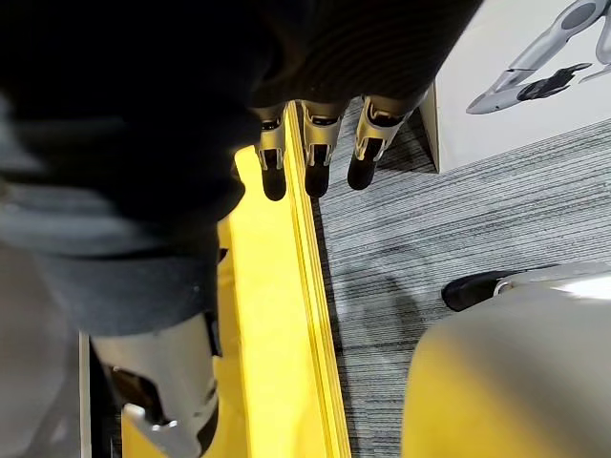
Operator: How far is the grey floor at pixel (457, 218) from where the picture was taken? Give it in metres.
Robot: It's roughly 0.544 meters from the lens.
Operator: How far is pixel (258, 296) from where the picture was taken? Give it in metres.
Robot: It's roughly 0.476 meters from the lens.
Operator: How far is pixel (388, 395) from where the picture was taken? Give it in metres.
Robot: It's roughly 0.586 meters from the lens.
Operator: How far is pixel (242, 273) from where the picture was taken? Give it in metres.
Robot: It's roughly 0.488 meters from the lens.
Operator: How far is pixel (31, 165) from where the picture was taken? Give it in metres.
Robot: It's roughly 0.044 meters from the lens.
